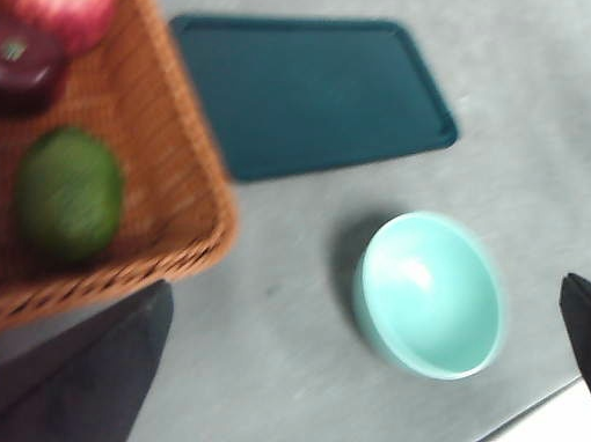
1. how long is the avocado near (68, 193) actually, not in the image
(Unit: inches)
about 3.0 in
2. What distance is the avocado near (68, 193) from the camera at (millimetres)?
about 288 mm
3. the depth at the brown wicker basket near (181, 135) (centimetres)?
about 34.0 cm
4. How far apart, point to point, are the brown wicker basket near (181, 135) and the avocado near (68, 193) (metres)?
about 0.075 m
